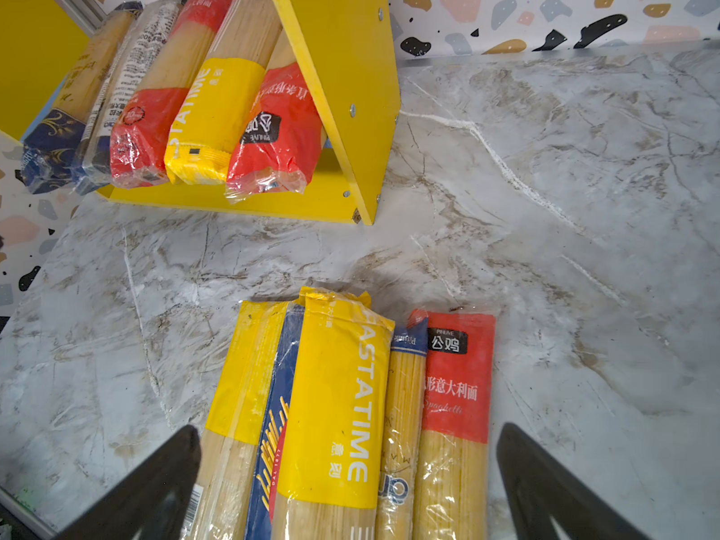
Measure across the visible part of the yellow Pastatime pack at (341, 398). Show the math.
Physical size ≈ 7.8 cm
Opposite edges: (292, 393), (384, 404)
Apparent size = √((384 - 292)² + (404 - 393)²) = 93 px
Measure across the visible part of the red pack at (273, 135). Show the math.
Physical size ≈ 5.8 cm
Opposite edges: (248, 125), (319, 154)
Apparent size = √((319 - 248)² + (154 - 125)²) = 77 px
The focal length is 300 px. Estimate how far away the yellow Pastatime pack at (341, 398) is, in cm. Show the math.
Distance from the camera = focal length × physical size / apparent size = 300 × 7.8 / 93 = 25.2 cm
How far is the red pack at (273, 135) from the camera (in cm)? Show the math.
Distance from the camera = focal length × physical size / apparent size = 300 × 5.8 / 77 = 22.6 cm
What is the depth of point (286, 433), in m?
0.25
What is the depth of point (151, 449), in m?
0.36
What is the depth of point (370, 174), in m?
0.36
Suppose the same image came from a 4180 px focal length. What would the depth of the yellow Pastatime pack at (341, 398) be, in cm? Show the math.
Distance from the camera = focal length × physical size / apparent size = 4180 × 7.8 / 93 = 350.6 cm
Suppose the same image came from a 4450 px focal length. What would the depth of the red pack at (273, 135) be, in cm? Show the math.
Distance from the camera = focal length × physical size / apparent size = 4450 × 5.8 / 77 = 335.2 cm
